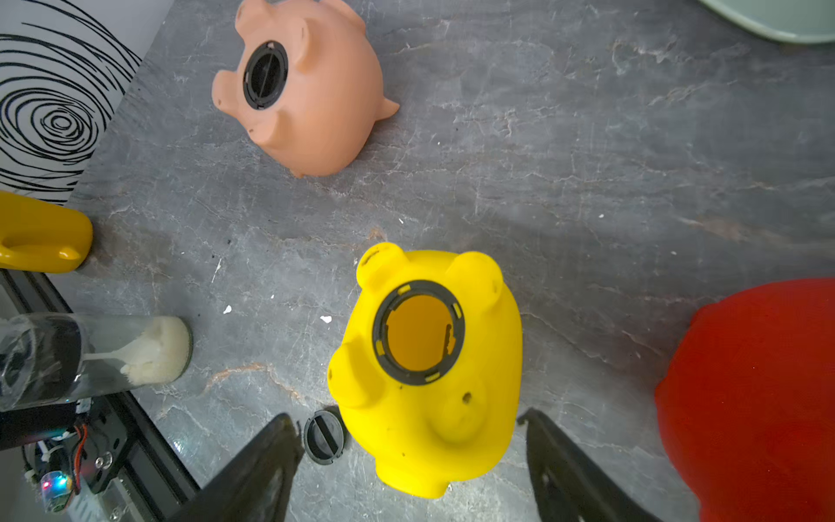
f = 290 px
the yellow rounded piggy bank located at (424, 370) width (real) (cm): 8.8
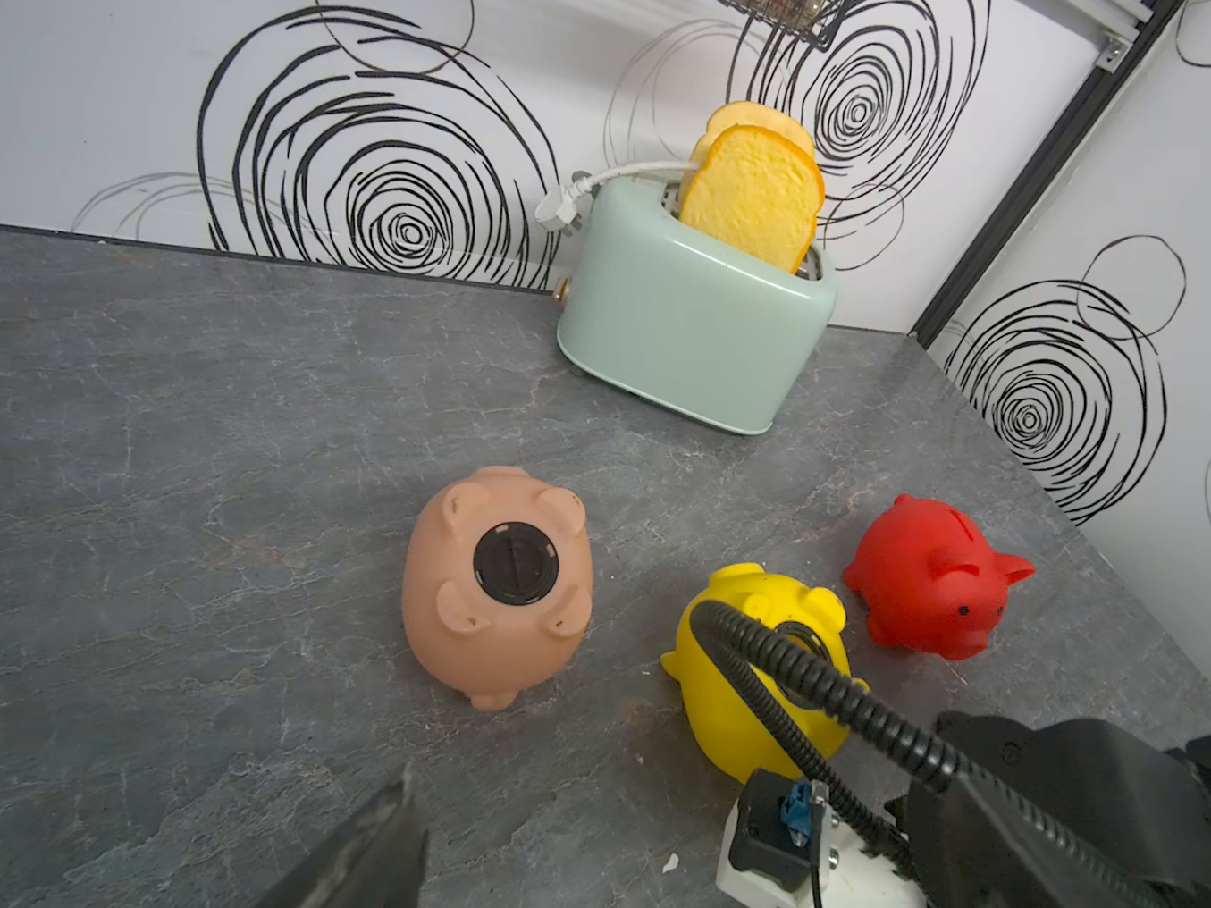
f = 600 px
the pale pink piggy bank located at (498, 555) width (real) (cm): 9.5
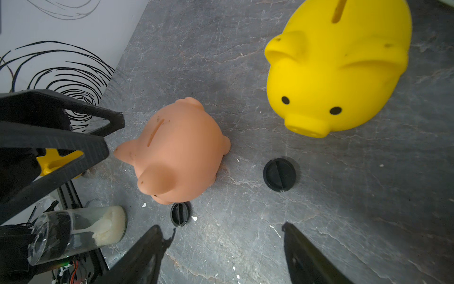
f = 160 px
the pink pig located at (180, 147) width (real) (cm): 10.0
